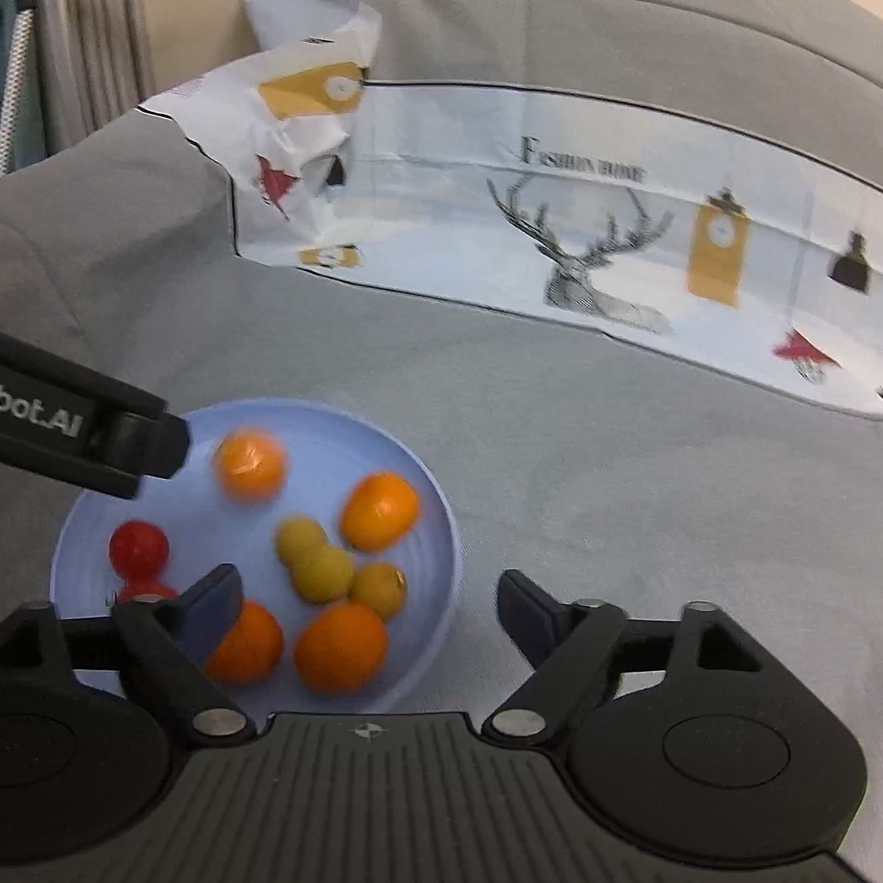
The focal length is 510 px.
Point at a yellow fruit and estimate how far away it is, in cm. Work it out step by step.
Location: (380, 587)
Edges: (356, 572), (404, 602)
Apparent span = sqrt((404 - 356)^2 + (602 - 572)^2) = 57 px
Physical span: about 2.5 cm
Depth = focal length * physical span / apparent span = 510 * 2.5 / 57 = 22.4 cm
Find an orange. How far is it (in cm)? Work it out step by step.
Location: (339, 654)
Edges: (312, 620), (371, 679)
Apparent span = sqrt((371 - 312)^2 + (679 - 620)^2) = 83 px
Physical span: about 3.2 cm
Depth = focal length * physical span / apparent span = 510 * 3.2 / 83 = 19.7 cm
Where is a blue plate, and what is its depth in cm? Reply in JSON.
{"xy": [335, 449], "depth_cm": 28.0}
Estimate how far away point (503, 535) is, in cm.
25.6
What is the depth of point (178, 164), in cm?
34.9
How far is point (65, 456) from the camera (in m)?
0.107
